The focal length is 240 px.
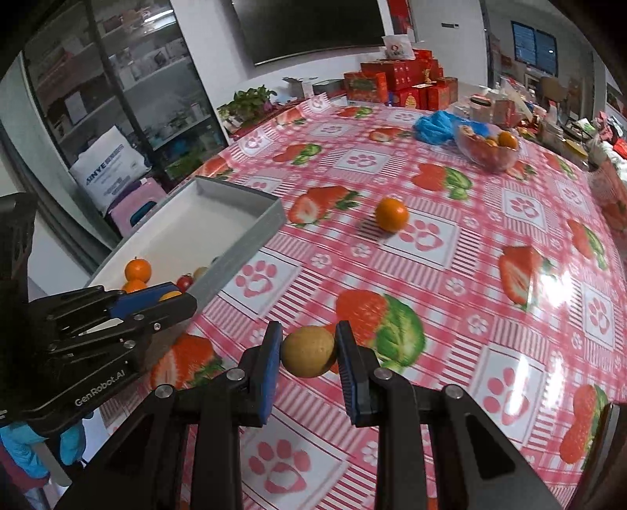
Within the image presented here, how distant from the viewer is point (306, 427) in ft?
0.47

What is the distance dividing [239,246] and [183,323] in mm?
96

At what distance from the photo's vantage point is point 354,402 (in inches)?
2.76

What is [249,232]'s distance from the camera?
237 millimetres

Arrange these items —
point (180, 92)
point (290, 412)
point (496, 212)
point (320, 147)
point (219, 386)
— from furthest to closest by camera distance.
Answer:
point (180, 92), point (320, 147), point (496, 212), point (290, 412), point (219, 386)

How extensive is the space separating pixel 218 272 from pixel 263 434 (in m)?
0.15

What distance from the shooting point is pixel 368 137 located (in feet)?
1.30

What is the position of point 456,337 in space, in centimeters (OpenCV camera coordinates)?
(11.7, 5.4, 15.8)

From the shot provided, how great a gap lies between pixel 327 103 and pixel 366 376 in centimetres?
69.4

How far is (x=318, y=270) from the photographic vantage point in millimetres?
230

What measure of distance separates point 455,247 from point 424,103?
8.219 ft

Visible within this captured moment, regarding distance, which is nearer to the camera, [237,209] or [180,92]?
[237,209]

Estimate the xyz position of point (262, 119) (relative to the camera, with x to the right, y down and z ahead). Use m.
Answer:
(-0.326, -1.069, 1.482)

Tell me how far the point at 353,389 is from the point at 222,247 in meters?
0.25

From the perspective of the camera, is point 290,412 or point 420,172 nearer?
point 290,412

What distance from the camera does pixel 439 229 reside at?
227mm

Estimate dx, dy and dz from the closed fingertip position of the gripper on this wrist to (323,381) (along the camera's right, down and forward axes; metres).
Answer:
(0.011, 0.047, 0.035)

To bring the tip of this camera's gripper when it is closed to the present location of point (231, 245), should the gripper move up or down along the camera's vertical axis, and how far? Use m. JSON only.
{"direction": "up", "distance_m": 0.058}

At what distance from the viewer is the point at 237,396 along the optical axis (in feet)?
0.24

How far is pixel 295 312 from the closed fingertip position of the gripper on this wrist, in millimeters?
78

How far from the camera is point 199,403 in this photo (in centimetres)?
6.8

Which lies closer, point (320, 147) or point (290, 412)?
point (290, 412)

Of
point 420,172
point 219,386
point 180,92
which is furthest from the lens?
point 180,92

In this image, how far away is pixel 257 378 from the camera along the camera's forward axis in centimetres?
7.9

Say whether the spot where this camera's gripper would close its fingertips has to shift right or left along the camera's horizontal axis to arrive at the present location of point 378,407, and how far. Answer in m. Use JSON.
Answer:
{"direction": "right", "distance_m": 0.022}

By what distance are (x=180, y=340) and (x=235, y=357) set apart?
0.236 feet

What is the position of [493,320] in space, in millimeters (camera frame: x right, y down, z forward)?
(156, 44, 154)
